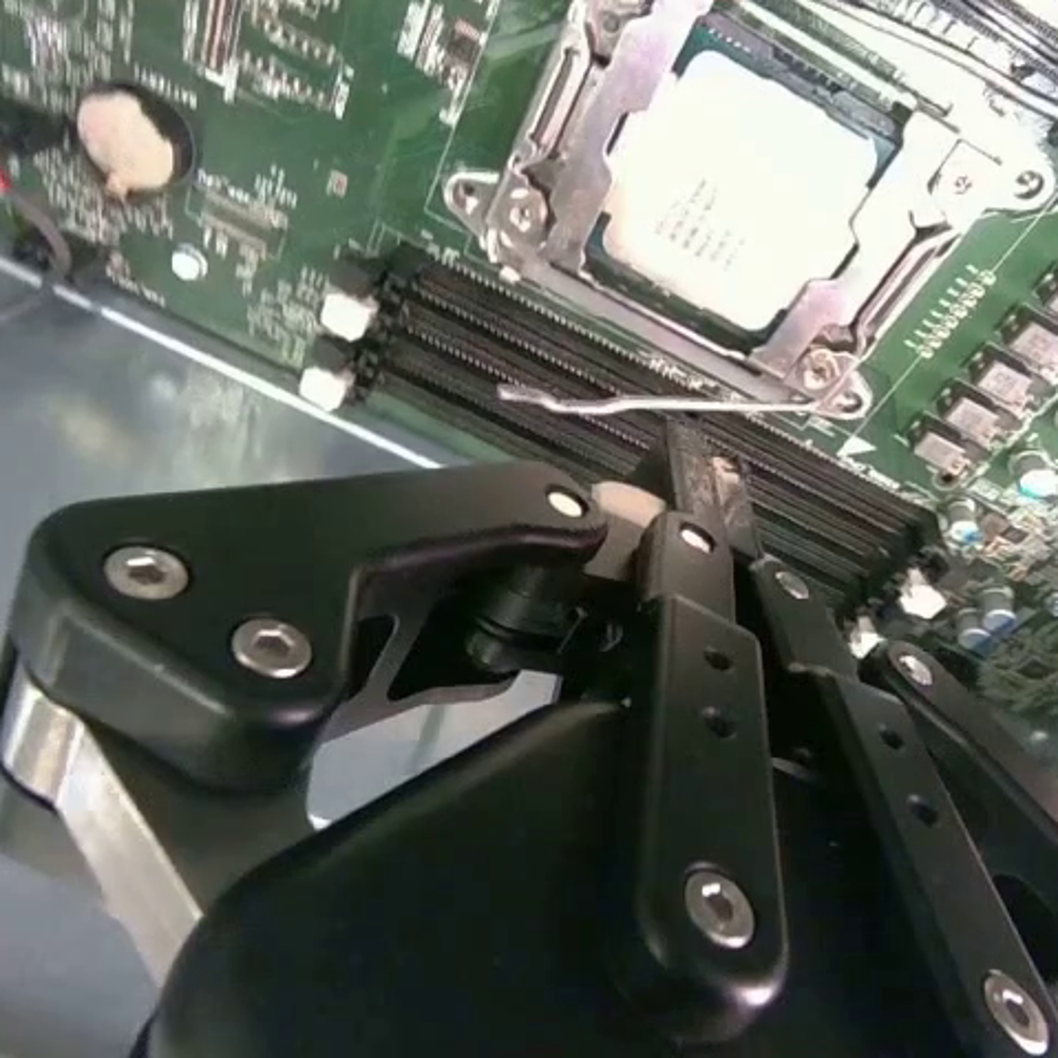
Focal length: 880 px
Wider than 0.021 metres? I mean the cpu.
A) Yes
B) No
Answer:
A
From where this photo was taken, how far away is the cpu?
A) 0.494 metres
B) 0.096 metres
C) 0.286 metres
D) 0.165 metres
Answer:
D
